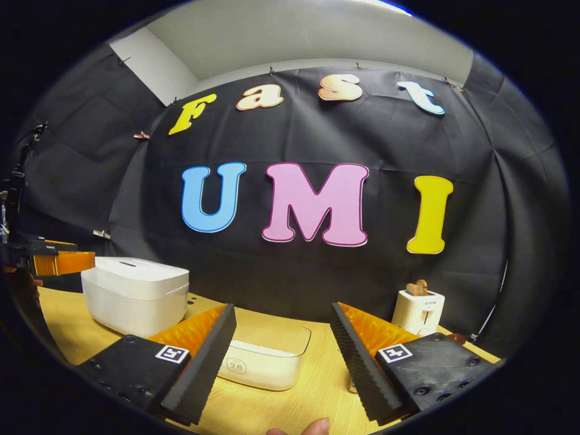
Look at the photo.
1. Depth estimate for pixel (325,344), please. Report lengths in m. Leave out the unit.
0.437
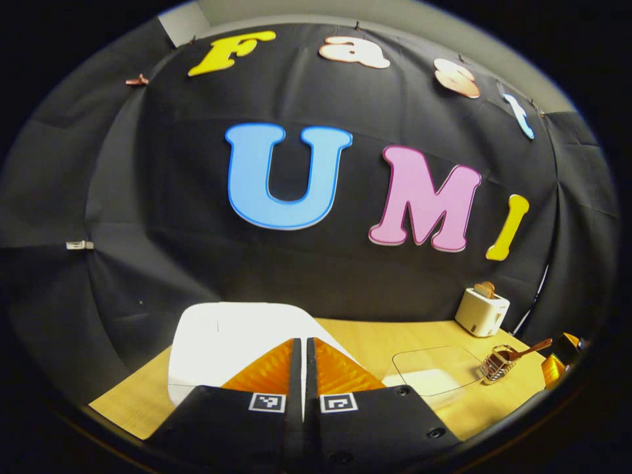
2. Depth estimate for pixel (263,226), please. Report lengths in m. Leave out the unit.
0.557
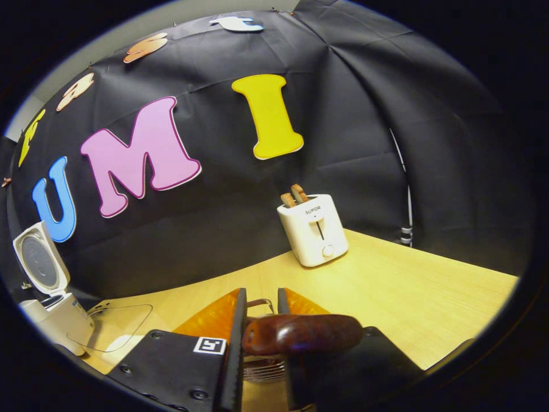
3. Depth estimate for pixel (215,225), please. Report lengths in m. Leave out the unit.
0.520
